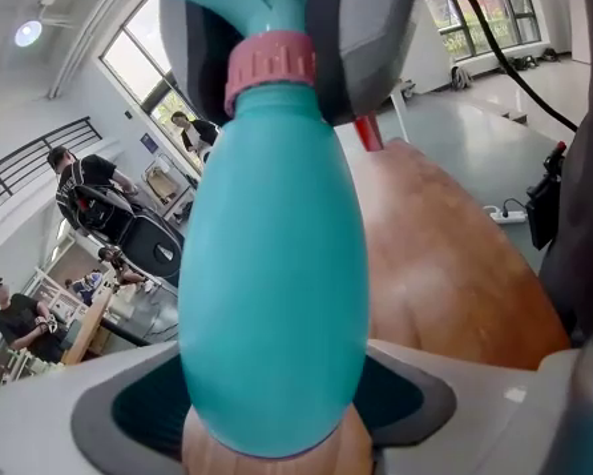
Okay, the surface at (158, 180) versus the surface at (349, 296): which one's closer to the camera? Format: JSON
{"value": "surface at (349, 296)"}

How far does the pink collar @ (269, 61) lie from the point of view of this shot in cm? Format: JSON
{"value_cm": 6.7}

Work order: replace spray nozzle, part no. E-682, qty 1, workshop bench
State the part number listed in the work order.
E-682

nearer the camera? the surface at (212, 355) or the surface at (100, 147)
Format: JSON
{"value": "surface at (212, 355)"}

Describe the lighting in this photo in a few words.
Bright indoor light with daylight from windows

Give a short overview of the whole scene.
A teal bottle with a pink ring at its neck fills the middle of a tilted, wide-angle view, with gripper parts around it and a brown wooden surface behind. In the background is a bright, white-walled room with large windows, where several people are standing or working near tables and equipment.

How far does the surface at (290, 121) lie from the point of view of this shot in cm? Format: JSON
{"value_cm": 7.2}

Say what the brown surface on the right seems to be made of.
Wood, or a wood-look material

